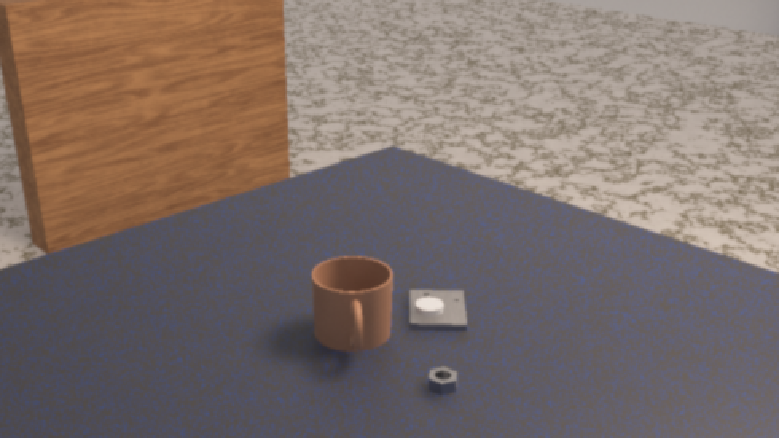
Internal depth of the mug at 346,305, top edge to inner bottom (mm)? 62 mm
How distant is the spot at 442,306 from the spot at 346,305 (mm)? 128 mm
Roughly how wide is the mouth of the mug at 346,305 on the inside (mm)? 78 mm
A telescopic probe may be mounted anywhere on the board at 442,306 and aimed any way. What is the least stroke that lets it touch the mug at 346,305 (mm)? 21 mm
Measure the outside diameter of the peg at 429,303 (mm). 30 mm
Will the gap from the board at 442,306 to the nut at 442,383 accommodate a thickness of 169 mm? no
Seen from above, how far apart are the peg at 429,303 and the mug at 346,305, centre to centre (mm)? 89 mm
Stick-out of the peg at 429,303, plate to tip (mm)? 8 mm
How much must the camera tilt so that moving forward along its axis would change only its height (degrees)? 67°
